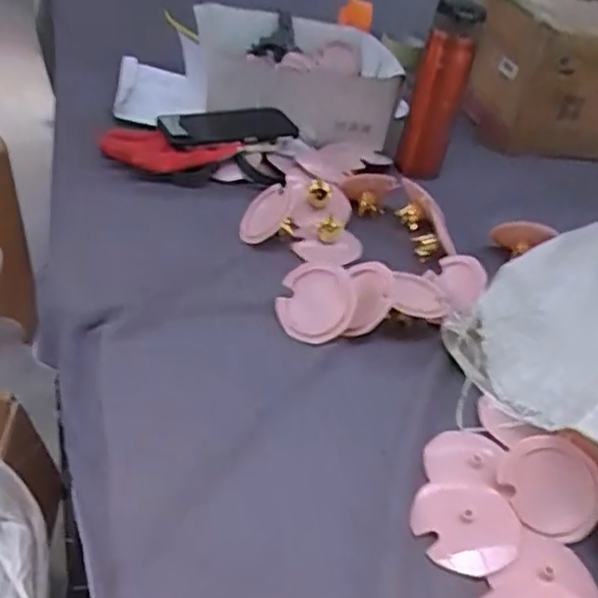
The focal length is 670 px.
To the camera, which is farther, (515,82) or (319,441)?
(515,82)

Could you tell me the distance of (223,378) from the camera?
58.4cm

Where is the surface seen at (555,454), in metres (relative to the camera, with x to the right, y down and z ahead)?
(0.194, 0.118, 0.502)

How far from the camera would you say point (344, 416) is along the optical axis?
1.786ft

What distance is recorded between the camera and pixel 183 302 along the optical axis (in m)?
0.622

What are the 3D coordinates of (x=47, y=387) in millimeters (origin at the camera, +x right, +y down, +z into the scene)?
(-574, 201, 1540)

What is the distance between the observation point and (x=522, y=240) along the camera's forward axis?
778 millimetres

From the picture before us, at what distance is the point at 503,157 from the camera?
1.044 metres

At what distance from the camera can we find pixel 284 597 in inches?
16.44

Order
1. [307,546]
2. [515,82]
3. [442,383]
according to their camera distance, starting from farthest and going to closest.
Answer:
[515,82] → [442,383] → [307,546]

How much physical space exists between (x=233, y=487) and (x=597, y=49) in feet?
2.646

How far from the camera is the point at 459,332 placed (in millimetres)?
597

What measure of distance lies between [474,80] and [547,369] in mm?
570

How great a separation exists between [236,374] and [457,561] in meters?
0.237

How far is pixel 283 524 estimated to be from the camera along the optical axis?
1.508ft

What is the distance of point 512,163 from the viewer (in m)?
1.054

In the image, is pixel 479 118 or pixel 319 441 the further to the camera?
pixel 479 118

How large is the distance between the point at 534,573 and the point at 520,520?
4.8cm

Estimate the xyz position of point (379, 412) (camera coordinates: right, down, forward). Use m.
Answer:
(0.066, 0.094, 0.552)

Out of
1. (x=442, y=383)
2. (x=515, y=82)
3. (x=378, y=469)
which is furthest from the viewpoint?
(x=515, y=82)

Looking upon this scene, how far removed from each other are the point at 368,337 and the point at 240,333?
120mm

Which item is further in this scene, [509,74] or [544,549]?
[509,74]

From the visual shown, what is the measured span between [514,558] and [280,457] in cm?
18.0
